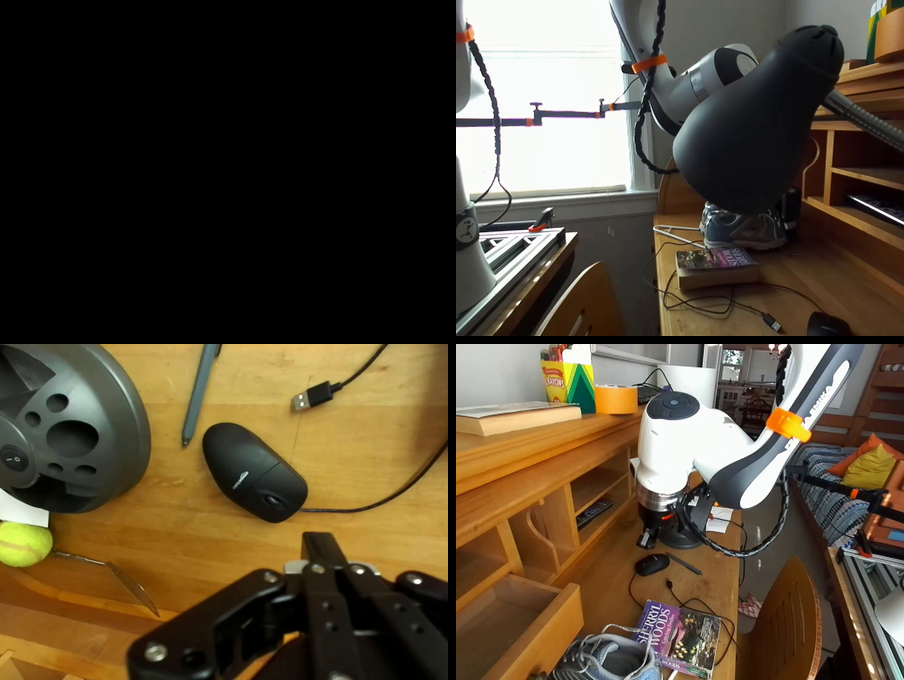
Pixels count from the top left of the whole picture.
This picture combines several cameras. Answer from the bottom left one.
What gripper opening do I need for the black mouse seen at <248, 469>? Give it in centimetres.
5.8 centimetres.
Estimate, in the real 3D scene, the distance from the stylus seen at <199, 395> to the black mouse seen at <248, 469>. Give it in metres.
0.075 metres.
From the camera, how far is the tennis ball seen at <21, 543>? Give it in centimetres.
40.8 centimetres.
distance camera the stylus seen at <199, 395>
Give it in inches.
11.4 inches.
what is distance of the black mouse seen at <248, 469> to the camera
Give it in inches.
11.3 inches.
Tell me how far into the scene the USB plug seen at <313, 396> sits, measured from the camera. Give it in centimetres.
25.9 centimetres.
